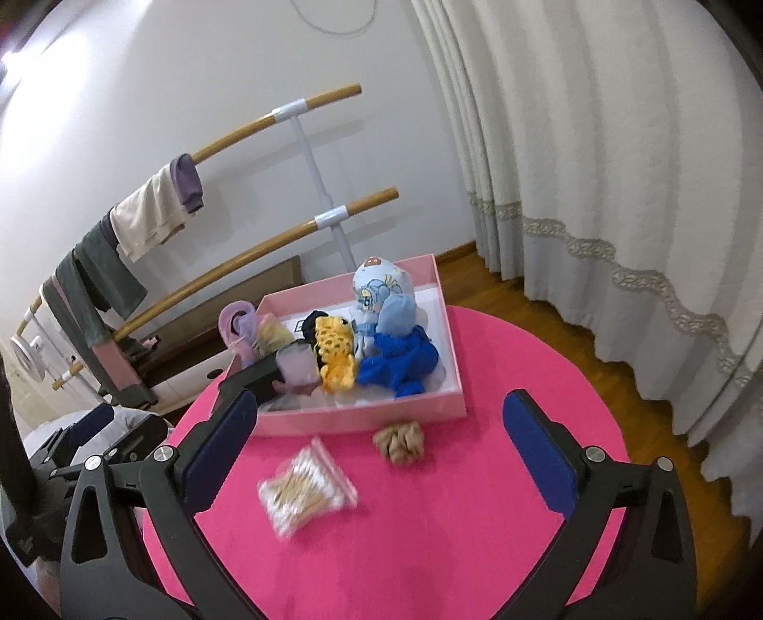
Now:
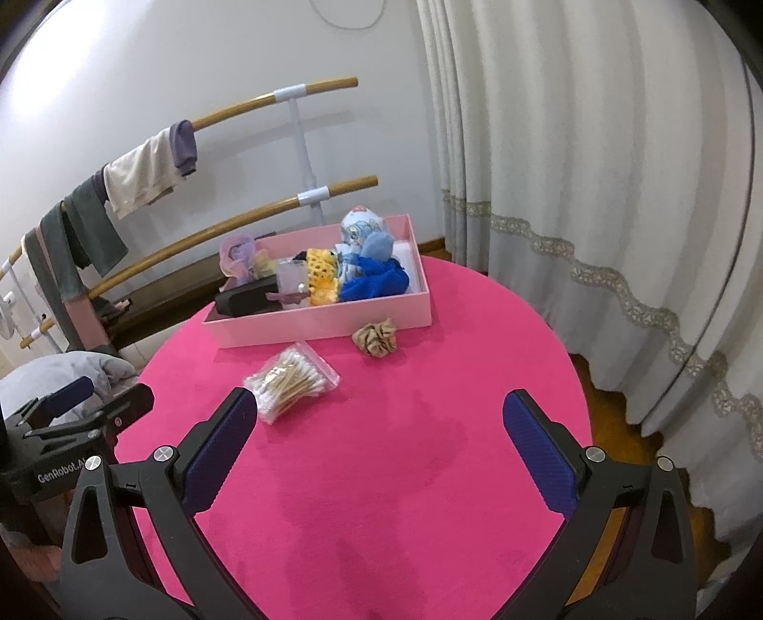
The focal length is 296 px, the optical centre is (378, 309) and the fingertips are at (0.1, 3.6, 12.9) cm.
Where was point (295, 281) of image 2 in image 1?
[303, 370]
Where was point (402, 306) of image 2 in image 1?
[429, 407]
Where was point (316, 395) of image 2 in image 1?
[334, 511]
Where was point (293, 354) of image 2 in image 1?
[308, 462]
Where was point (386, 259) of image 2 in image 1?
[409, 332]
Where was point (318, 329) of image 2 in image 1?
[334, 425]
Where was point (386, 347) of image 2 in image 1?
[412, 454]
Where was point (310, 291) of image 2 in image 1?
[322, 375]
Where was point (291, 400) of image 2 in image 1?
[307, 517]
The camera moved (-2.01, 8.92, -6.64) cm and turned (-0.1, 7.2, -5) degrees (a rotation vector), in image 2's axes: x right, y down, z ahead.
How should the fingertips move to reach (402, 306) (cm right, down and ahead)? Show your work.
Match in image 1: (429, 407)
Lens distortion: small
Without the rotation = (429, 407) rotated by (0.1, -7.2, 5) degrees = (383, 408)
Parallax in y = 408 - 306 = 102 px
Pixels from centre = 408 - 309 = 99 px
Depth = (focal length * move down - pixels from centre * move ahead) / parallax = (296 * 8.92 - 99 * (-6.64)) / 102 = (2640.32 - (-657.36)) / 102 = 3297.68 / 102 = 32.3 cm
Right of the camera = (x - centre x) * depth / focal length = (402 - 378) * 32.3 / 296 = 2.6 cm
Down from the camera = (y - centre y) * depth / focal length = (306 - 309) * 32.3 / 296 = -0.3 cm
From the fingertips = (right, down, depth) - fingertips = (2.6, -0.3, 32.3) - (0.1, 3.6, 12.9) = (2.5, -3.9, 19.4) cm
Would closing now pinch that exact spot? no
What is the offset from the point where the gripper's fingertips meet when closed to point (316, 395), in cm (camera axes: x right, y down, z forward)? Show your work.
Match in image 1: (334, 511)
Lens distortion: too large to triangulate
Depth ≈ 27.3 cm
Right of the camera ≈ -5.9 cm
Down from the camera ≈ 8.3 cm
From the fingertips = (right, down, depth) - fingertips = (-5.9, 8.3, 27.3) - (0.1, 3.6, 12.9) = (-6.0, 4.7, 14.4) cm
Would closing now pinch that exact spot? no
